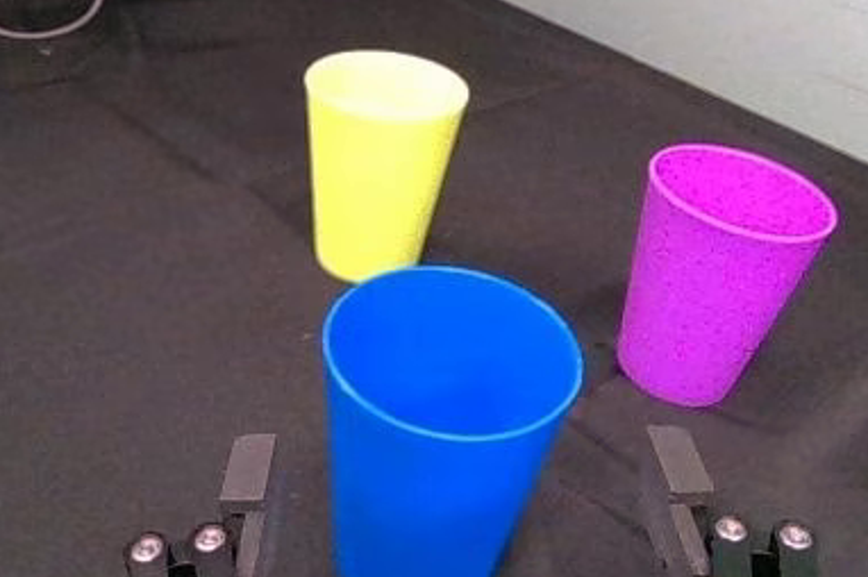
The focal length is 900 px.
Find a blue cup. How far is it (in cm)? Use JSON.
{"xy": [453, 371], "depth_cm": 25.9}
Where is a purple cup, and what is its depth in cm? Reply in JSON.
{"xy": [730, 230], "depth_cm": 28.2}
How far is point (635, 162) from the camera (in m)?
0.500
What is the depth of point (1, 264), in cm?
35.3
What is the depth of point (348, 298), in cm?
23.3
